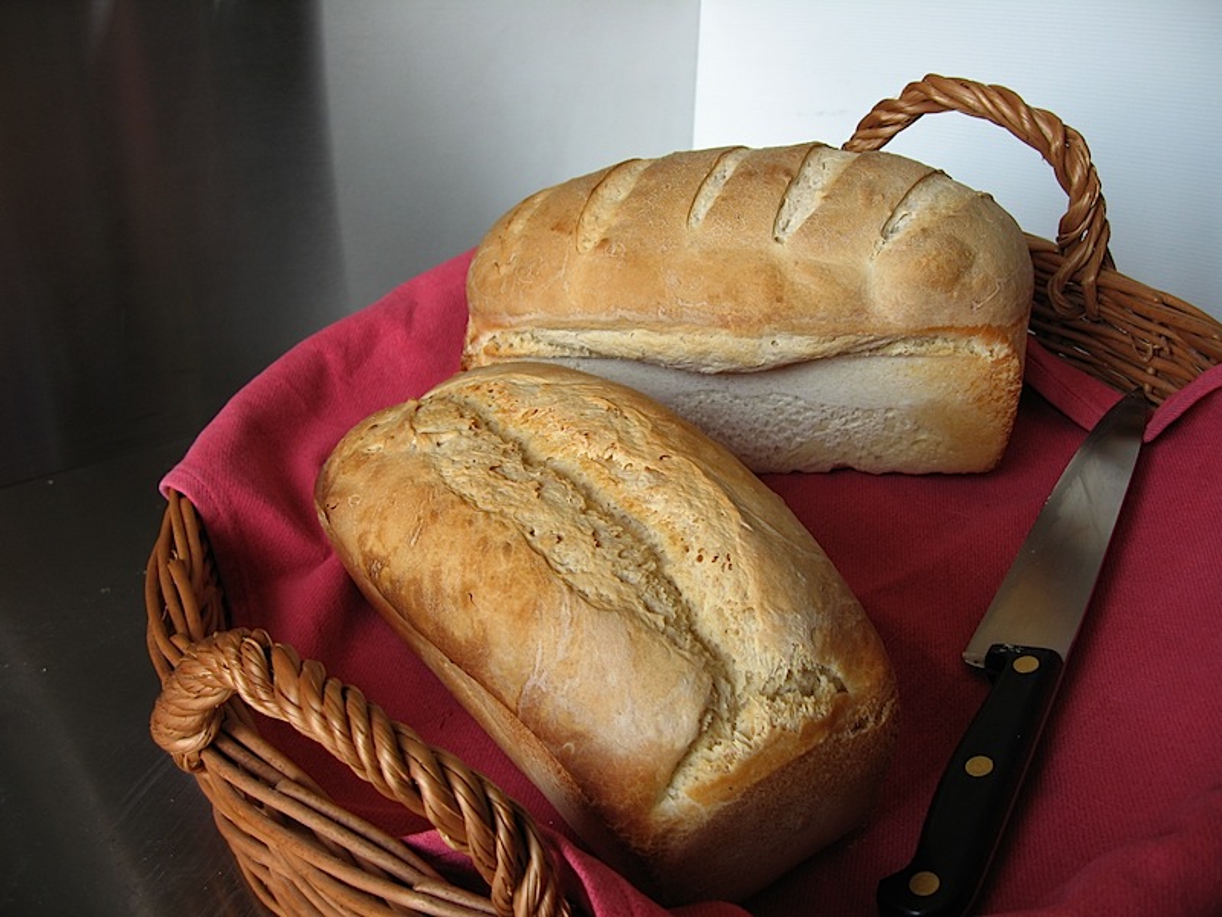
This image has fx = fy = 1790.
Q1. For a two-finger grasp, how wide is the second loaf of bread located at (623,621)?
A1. 4.7 inches

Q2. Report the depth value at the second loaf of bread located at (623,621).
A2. 22.1 inches

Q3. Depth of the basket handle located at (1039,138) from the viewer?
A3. 29.8 inches

